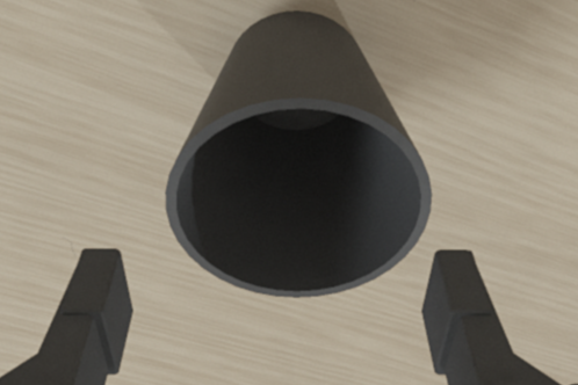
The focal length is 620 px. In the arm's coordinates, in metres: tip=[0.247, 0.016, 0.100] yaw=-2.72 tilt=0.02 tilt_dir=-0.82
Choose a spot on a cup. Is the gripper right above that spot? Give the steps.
Cup: pixel (297, 166)
Spot straight below the gripper: (281, 74)
Offset right in the picture ≈ 0.006 m
Offset up in the picture ≈ -0.028 m
Picture right, in the arm's axes = (cos(yaw), sin(yaw)) = (cos(-2.72), sin(-2.72)) = (-0.912, -0.409)
Picture up, in the arm's axes = (-sin(yaw), cos(yaw)) = (0.409, -0.912)
Move = offset right × picture right + offset up × picture up = 0.006 × (-0.912, -0.409) + (-0.028) × (0.409, -0.912) = (-0.017, 0.023) m
Target = tip + move = (0.247, 0.016) + (-0.017, 0.023) = (0.230, 0.039) m
Length of the move = √((-0.017)² + 0.023²) = 0.029 m
Lined up (within 0.02 m)? 0.029 ≥ 0.02, so no
